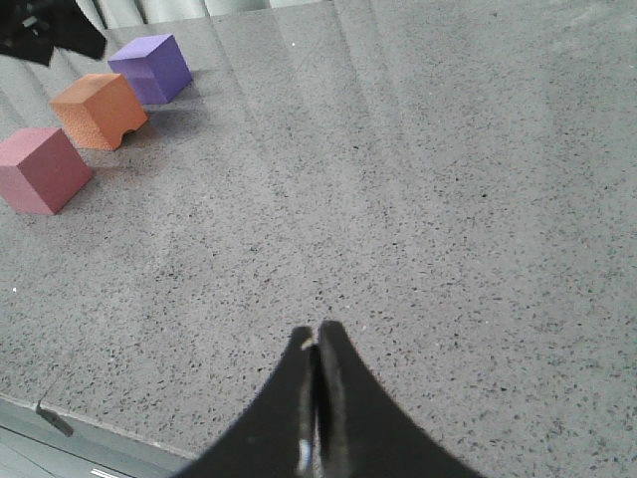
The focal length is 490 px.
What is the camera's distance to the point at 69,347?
33.6cm

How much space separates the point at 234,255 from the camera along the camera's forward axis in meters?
0.363

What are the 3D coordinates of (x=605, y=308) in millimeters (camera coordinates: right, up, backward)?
(153, -43, -261)

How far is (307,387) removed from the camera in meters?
0.085

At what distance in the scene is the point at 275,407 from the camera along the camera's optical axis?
0.257ft

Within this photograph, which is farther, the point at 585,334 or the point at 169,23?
the point at 169,23

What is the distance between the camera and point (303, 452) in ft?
0.219

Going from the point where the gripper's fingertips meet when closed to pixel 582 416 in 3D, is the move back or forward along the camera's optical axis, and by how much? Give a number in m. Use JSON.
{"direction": "forward", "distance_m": 0.109}

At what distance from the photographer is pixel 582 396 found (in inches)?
9.10

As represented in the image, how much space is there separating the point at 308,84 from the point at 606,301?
14.77 inches

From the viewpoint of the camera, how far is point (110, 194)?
46.9 centimetres

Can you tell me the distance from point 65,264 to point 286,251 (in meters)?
0.192

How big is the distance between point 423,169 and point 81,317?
276 mm

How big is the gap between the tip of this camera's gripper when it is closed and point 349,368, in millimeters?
27

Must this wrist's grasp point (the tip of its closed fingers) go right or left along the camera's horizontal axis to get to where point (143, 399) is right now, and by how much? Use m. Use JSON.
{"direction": "left", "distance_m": 0.104}

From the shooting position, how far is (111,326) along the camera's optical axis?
0.341 m

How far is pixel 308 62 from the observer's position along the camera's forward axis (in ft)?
1.903

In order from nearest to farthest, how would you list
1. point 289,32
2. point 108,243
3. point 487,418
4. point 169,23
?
point 487,418 → point 108,243 → point 289,32 → point 169,23

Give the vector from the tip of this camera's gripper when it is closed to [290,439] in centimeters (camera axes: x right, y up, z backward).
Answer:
(-0.7, 0.2, 4.7)

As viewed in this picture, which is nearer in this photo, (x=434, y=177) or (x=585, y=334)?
(x=585, y=334)

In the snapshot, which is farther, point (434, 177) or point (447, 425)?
point (434, 177)

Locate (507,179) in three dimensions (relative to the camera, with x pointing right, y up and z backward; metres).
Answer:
(0.136, 0.034, -0.350)

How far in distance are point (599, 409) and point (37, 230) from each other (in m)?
0.455

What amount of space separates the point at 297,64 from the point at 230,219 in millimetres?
271

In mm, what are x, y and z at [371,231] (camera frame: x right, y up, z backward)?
(40, -3, -346)

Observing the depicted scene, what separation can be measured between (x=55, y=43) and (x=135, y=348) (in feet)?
0.976

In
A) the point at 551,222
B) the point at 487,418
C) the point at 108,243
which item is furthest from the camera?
the point at 108,243
